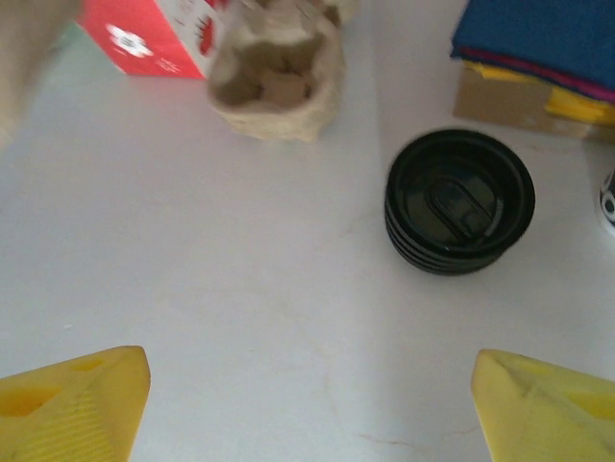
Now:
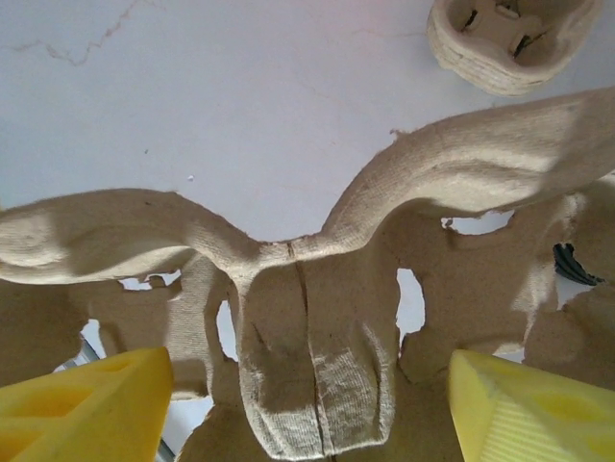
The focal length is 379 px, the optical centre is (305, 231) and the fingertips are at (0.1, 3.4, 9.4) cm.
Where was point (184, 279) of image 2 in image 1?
out of view
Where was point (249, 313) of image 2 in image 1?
out of view
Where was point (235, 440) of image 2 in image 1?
out of view
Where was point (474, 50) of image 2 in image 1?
[245, 114]
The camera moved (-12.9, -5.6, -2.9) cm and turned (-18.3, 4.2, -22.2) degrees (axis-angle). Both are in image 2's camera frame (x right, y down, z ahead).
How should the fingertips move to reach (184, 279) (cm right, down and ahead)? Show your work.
Same point in image 1: out of view, so can't triangulate
Depth by eye ≈ 12.1 cm
Right of the camera = (x − centre x) × depth / focal length = (184 − 305) × 12.1 / 379 = -3.9 cm
Down from the camera = (y − centre y) × depth / focal length = (279 − 231) × 12.1 / 379 = 1.5 cm
From the fingertips = (right, down, depth) − fingertips = (-3.9, 1.5, 12.1) − (0.1, 3.4, 9.4) = (-4.0, -1.9, 2.7) cm
Is that point where the fingertips would close? no
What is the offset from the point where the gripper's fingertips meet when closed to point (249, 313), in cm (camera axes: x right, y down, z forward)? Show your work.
Same point in image 1: out of view, so can't triangulate
Depth by eye ≈ 9.1 cm
Right of the camera = (x − centre x) × depth / focal length = (249 − 305) × 9.1 / 379 = -1.3 cm
Down from the camera = (y − centre y) × depth / focal length = (313 − 231) × 9.1 / 379 = 2.0 cm
From the fingertips = (right, down, depth) − fingertips = (-1.3, 2.0, 9.1) − (0.1, 3.4, 9.4) = (-1.4, -1.4, -0.3) cm
Is that point where the fingertips would close? maybe
